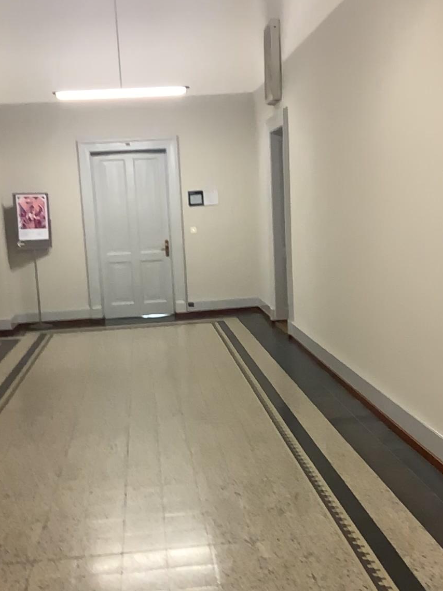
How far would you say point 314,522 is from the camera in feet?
12.9

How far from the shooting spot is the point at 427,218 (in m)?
4.73

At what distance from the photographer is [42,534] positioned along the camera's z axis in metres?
3.93

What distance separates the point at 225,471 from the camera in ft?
15.5

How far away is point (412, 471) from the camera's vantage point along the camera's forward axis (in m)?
4.62

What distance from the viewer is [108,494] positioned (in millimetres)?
4412

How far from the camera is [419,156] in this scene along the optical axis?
4801 millimetres

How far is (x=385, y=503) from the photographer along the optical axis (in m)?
4.13

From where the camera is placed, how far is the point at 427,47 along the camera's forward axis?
4.60 meters
